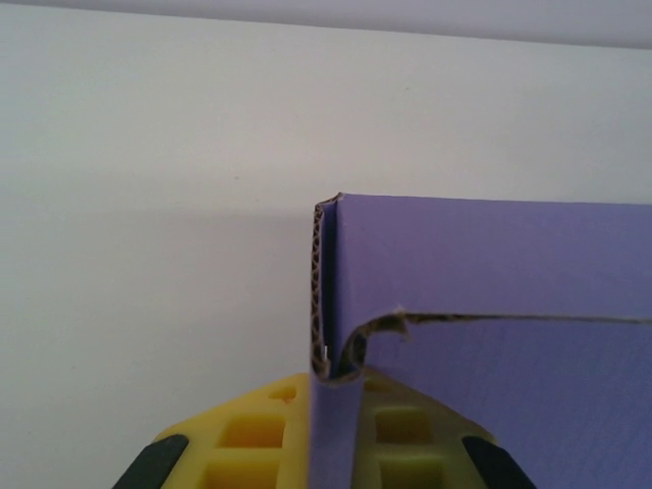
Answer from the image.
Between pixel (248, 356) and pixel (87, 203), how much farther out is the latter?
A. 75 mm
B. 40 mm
B.
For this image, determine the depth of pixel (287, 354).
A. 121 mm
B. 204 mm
B.
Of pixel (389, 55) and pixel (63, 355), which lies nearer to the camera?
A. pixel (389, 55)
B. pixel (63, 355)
B.
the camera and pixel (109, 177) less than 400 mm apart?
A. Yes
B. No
A.
